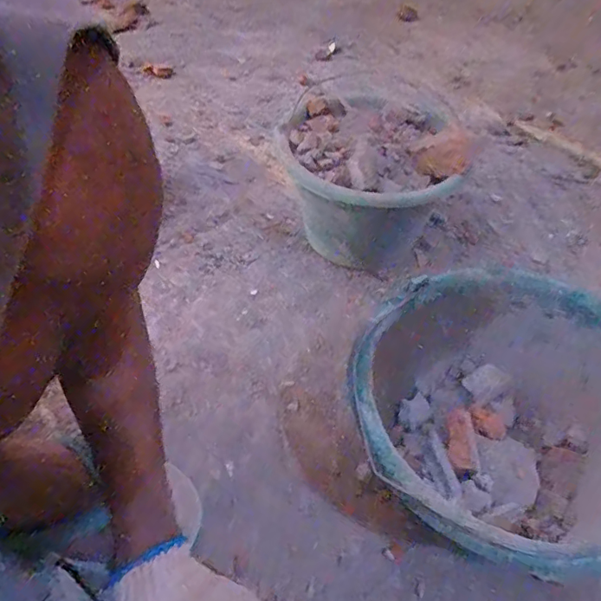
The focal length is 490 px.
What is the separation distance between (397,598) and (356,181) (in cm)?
41.8

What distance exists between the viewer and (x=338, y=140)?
0.599 metres

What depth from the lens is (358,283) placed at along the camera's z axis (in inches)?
26.44

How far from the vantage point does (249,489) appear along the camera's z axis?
1.610 ft

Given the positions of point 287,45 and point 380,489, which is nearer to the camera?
point 380,489

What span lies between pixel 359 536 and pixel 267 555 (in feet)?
0.287

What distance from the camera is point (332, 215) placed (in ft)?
2.060

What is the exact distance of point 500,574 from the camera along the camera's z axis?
421mm

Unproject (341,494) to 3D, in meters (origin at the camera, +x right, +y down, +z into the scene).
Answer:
(0.041, 0.194, 0.489)

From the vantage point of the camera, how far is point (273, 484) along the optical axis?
496 millimetres

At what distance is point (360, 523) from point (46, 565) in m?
0.280

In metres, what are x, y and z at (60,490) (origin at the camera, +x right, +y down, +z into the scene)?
(-0.216, 0.171, 0.441)

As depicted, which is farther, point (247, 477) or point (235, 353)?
point (235, 353)

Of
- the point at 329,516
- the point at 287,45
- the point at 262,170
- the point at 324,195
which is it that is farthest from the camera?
the point at 287,45

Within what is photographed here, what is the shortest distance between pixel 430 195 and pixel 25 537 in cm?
53.8

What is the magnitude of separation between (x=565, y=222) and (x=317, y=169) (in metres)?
0.379

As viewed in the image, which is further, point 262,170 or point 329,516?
point 262,170

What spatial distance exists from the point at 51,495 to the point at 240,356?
0.243 m

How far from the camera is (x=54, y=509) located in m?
0.436

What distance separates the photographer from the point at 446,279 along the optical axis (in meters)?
0.471

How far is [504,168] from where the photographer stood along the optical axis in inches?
35.94

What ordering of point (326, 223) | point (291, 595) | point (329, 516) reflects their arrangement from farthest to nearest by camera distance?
point (326, 223), point (329, 516), point (291, 595)

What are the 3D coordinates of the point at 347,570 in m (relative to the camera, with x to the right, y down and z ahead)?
(0.042, 0.240, 0.436)
